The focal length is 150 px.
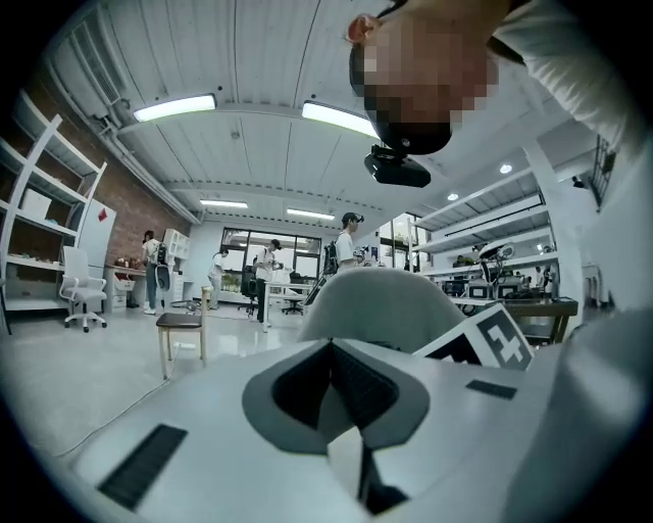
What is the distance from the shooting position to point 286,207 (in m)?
4.21

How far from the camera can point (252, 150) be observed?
214.2 centimetres

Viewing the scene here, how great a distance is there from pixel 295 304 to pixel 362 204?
3.38 meters

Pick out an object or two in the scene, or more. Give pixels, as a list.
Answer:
- small stool (182, 326)

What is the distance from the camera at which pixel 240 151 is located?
2.13 m

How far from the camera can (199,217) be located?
13.234 ft

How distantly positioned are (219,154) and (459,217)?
165.69 inches

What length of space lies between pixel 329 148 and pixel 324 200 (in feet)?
4.98

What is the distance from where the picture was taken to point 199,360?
104.0 cm

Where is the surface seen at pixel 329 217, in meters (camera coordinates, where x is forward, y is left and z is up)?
(3.928, -0.067, 1.185)

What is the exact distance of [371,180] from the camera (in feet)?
9.35

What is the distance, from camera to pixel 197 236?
4062 mm

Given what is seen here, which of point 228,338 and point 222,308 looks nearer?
point 228,338

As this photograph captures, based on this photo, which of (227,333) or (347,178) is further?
(347,178)

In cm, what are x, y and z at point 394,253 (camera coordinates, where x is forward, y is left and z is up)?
(639.5, -298.2, 36.2)

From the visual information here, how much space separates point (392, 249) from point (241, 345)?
20.970 ft

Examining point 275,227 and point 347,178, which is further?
point 275,227

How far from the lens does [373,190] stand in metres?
3.19
